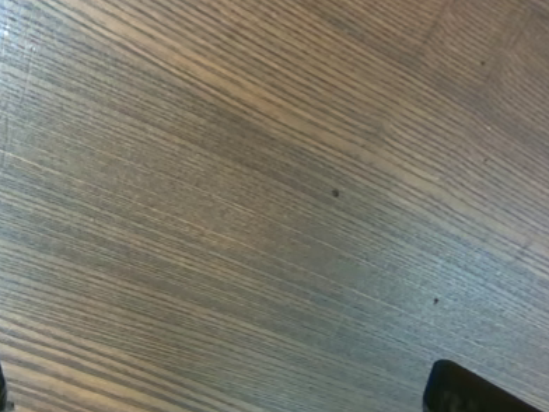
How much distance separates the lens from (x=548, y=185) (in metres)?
0.241

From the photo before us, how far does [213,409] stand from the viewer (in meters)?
0.217

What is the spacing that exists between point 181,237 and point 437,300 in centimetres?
13.4

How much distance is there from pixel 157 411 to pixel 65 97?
0.486ft

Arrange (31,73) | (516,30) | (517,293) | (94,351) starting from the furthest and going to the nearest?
(517,293) → (516,30) → (94,351) → (31,73)

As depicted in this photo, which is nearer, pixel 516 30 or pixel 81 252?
pixel 81 252

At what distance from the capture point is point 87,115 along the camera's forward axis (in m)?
0.174

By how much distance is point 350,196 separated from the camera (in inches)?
8.38

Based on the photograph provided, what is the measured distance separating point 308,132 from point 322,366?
11.5 cm

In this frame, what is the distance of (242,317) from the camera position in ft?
0.691

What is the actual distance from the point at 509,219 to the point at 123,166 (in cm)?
18.8

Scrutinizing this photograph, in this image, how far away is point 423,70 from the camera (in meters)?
0.210

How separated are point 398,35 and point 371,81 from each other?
0.87 inches

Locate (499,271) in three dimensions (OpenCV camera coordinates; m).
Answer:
(0.113, 0.033, 0.244)

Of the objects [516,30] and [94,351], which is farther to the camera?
[516,30]

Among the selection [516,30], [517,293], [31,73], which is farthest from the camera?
[517,293]

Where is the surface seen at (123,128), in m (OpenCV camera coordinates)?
(-0.061, -0.032, 0.179)

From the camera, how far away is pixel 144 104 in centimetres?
18.0

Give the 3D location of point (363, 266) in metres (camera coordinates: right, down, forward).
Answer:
(0.041, 0.029, 0.222)

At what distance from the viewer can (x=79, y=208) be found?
0.592ft

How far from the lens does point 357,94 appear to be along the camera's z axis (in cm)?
20.4

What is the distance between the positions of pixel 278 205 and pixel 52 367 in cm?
12.5

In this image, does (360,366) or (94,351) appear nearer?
(94,351)
